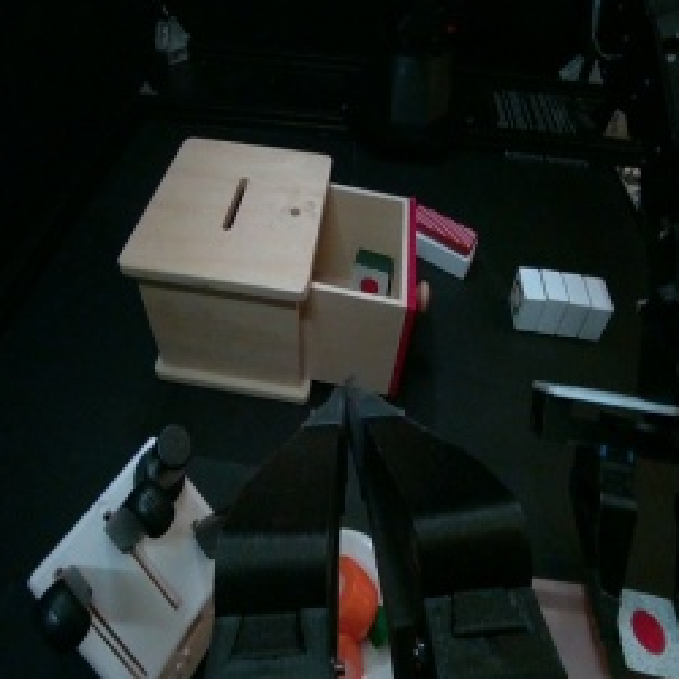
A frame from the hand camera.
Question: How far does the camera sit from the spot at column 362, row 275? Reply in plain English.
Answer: Seen from the camera, the spot at column 362, row 275 lies at a depth of 0.485 m.

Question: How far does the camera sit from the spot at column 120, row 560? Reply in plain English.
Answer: Seen from the camera, the spot at column 120, row 560 lies at a depth of 0.263 m.

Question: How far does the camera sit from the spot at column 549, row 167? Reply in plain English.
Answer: Seen from the camera, the spot at column 549, row 167 lies at a depth of 0.709 m.

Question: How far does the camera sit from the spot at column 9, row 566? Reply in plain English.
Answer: Seen from the camera, the spot at column 9, row 566 lies at a depth of 0.352 m.

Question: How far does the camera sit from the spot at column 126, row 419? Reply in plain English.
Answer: Seen from the camera, the spot at column 126, row 419 lies at a depth of 0.428 m.

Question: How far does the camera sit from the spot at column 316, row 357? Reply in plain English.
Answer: Seen from the camera, the spot at column 316, row 357 lies at a depth of 0.421 m.

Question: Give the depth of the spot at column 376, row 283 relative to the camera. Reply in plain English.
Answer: The range from the camera to the spot at column 376, row 283 is 0.479 m.

